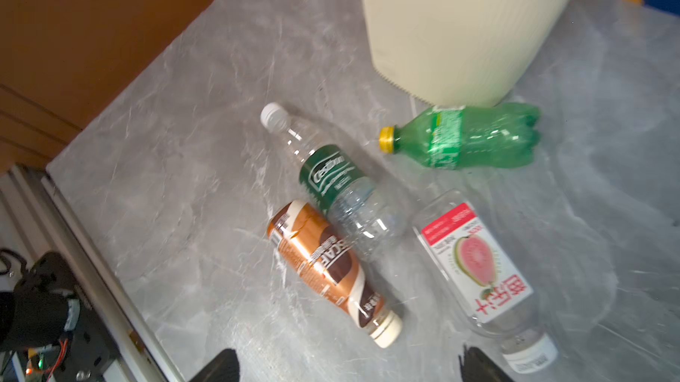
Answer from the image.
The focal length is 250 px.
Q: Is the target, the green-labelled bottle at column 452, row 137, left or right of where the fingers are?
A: The green-labelled bottle at column 452, row 137 is positioned to the gripper's right.
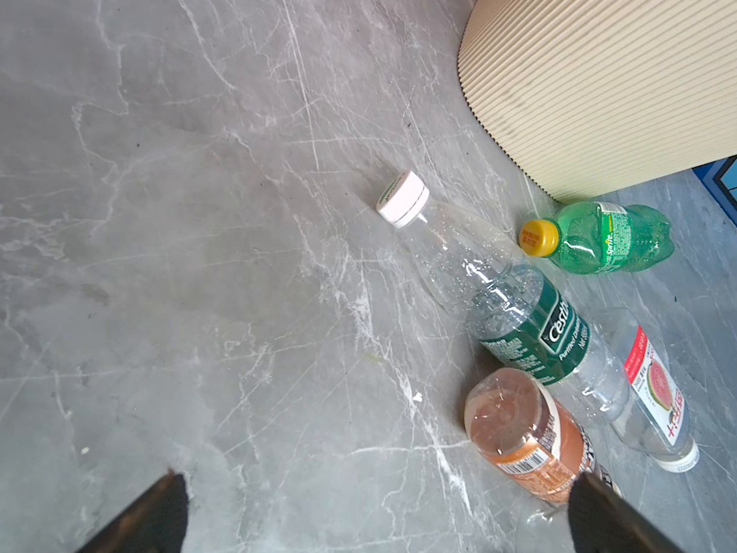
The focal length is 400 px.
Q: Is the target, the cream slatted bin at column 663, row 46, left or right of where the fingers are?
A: The cream slatted bin at column 663, row 46 is positioned to the gripper's right.
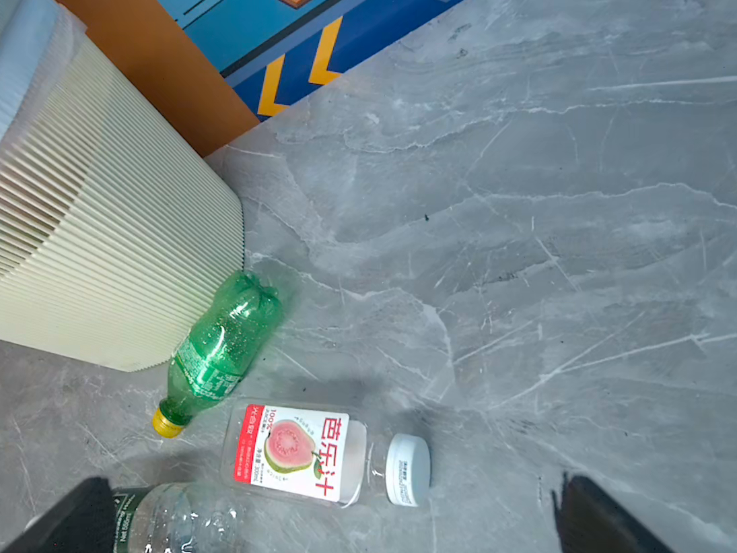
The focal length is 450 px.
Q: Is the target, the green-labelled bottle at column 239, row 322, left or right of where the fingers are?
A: The green-labelled bottle at column 239, row 322 is positioned to the gripper's left.
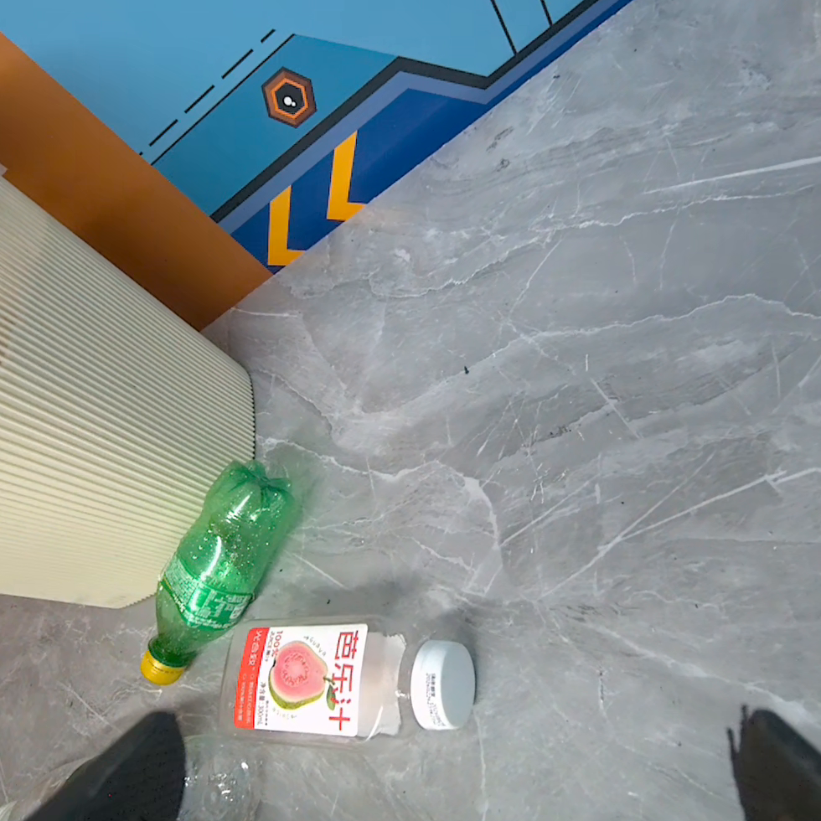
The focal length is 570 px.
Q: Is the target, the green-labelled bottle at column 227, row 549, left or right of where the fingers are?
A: The green-labelled bottle at column 227, row 549 is positioned to the gripper's left.
